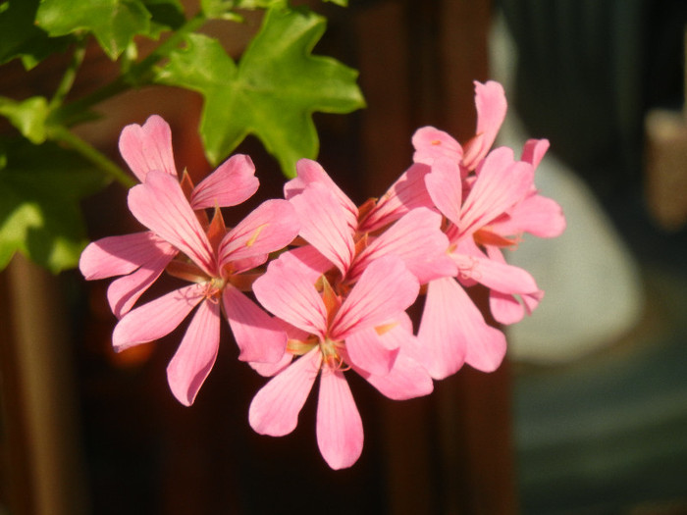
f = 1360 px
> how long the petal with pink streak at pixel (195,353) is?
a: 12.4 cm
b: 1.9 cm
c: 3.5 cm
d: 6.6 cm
b
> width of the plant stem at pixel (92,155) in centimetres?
0.3 cm
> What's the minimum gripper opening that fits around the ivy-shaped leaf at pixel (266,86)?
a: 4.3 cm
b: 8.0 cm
a
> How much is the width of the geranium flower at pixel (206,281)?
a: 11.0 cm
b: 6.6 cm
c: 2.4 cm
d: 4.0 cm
d
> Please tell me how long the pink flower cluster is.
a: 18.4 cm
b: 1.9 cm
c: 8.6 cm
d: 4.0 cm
c
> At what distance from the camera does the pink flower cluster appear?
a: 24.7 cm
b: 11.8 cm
a
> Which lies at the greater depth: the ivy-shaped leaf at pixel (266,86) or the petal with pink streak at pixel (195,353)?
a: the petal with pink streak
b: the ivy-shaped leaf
b
